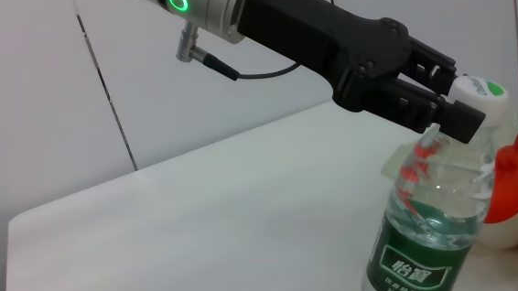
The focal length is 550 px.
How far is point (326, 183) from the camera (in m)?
0.68
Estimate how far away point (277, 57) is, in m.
0.95
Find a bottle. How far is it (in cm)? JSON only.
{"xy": [437, 205], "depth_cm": 32.3}
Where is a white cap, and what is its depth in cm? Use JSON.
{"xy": [495, 102], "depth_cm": 30.0}
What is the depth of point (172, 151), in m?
0.92
